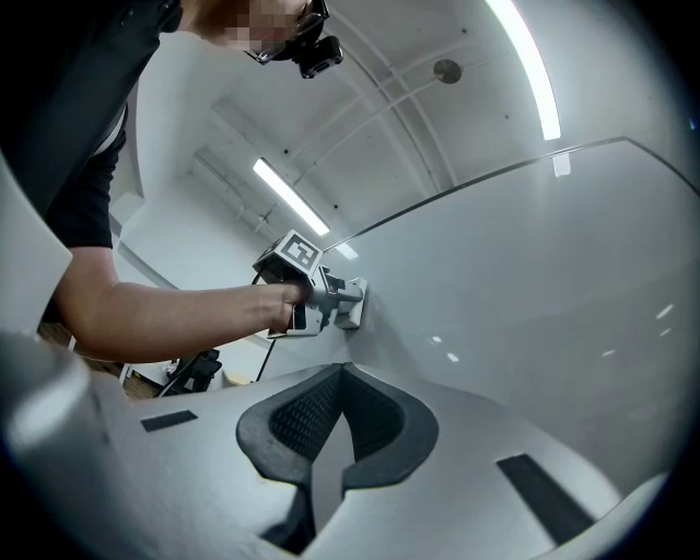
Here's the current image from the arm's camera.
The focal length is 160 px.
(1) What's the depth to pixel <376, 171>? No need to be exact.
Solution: Depth: 2.02 meters.
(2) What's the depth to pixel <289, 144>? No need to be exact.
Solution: Depth: 1.82 meters.
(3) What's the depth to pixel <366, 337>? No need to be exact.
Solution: Depth: 0.29 meters.
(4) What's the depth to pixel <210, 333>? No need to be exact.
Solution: Depth: 0.15 meters.
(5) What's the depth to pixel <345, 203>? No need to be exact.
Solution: Depth: 2.51 meters.
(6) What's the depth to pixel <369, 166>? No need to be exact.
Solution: Depth: 1.99 meters.
